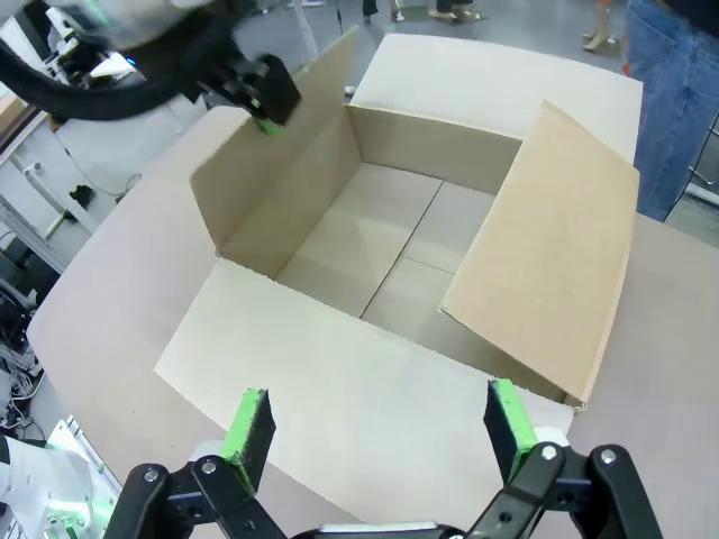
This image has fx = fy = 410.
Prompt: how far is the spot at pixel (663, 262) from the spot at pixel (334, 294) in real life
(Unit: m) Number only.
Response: 0.364

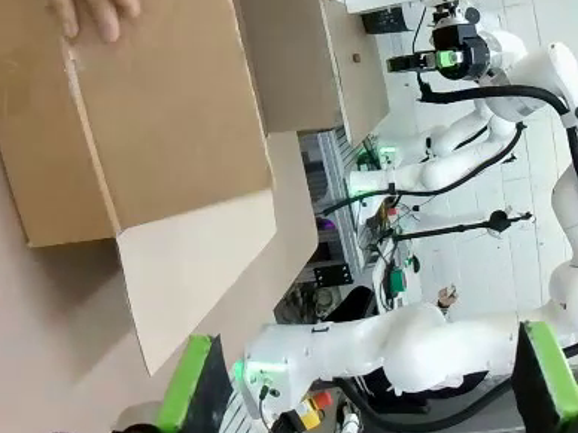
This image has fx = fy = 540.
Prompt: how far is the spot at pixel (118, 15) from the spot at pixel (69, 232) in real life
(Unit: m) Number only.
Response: 0.171

